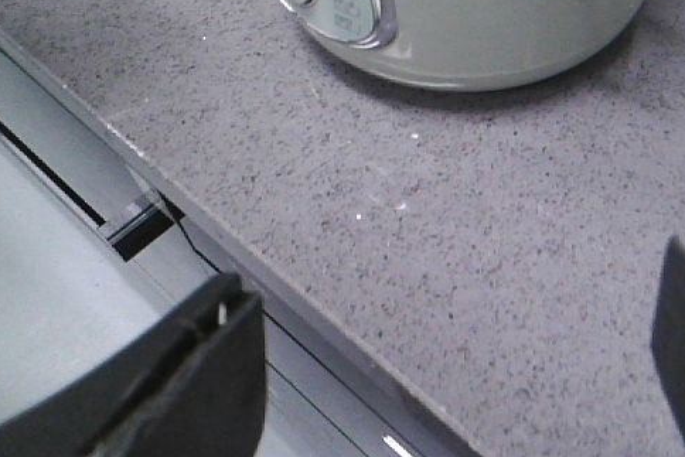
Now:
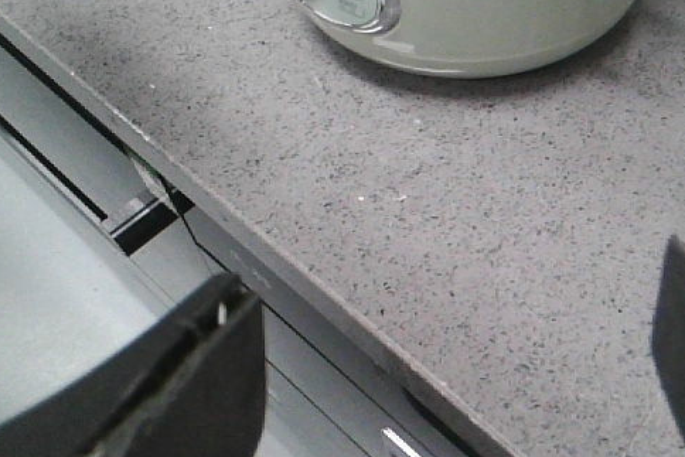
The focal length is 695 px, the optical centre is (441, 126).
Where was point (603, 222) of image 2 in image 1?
[604, 241]
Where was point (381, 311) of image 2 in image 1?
[379, 334]
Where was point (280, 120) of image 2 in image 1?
[277, 135]
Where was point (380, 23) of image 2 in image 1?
[376, 38]
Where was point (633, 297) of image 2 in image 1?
[635, 319]
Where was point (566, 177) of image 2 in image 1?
[567, 194]
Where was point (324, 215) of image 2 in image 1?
[321, 234]
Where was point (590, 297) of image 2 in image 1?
[592, 319]
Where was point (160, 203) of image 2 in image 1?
[157, 209]
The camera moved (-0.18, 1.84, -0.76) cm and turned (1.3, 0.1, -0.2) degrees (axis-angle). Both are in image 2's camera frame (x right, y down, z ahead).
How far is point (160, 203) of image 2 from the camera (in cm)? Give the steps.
Match in image 1: (157, 209)
Lens distortion: small
Without the rotation = (157, 209) rotated by (-1.3, -0.1, 0.2) degrees = (154, 224)
Parallax in y = 224 - 203 = 21 px
Pixels from centre = 224 - 126 = 98 px
Depth = (focal length · move down - pixels from centre · move ahead) / parallax = (695 · 1.84 - 98 · (-0.76)) / 21 = (1278.8 - (-74.48)) / 21 = 1353.28 / 21 = 64.4 cm
